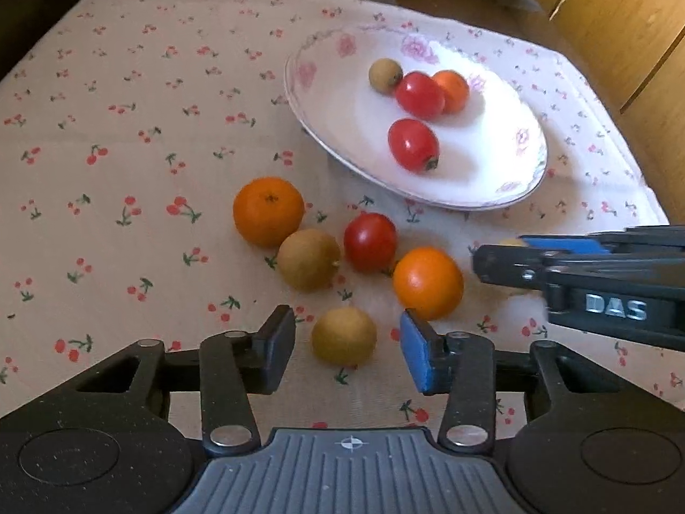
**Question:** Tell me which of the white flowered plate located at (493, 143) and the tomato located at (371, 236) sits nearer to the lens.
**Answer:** the tomato

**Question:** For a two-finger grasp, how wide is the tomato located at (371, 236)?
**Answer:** 26 millimetres

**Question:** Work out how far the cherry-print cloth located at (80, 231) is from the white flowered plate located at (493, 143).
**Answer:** 274 millimetres

